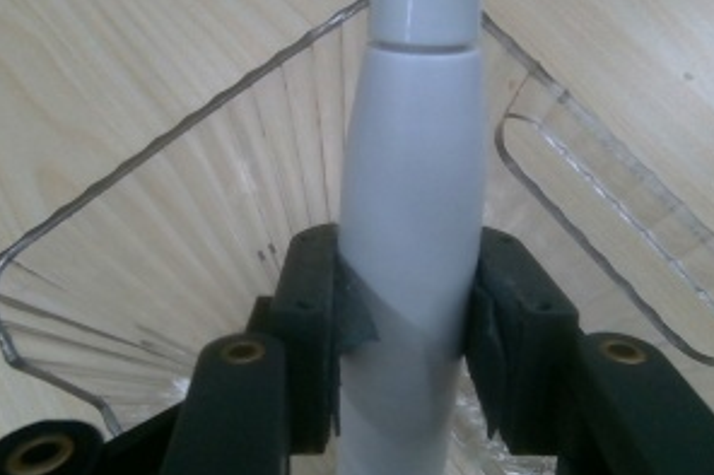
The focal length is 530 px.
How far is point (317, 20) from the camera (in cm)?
22.5
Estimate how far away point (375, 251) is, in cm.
8.6
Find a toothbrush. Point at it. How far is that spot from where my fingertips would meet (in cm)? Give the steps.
Where the fingertips would meet: at (392, 261), depth ≈ 11.2 cm
Toothbrush: at (411, 223), depth ≈ 8.3 cm
Ahead = object depth - fingertip depth = 8.3 - 11.2 = -2.9 cm
Right of the fingertips ≈ 0.1 cm
Down from the fingertips ≈ -0.8 cm
Distance = √(ahead² + right² + down²) = √((-2.9)² + 0.1² + (-0.8)²) = 3.0 cm
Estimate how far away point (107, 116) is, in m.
0.210
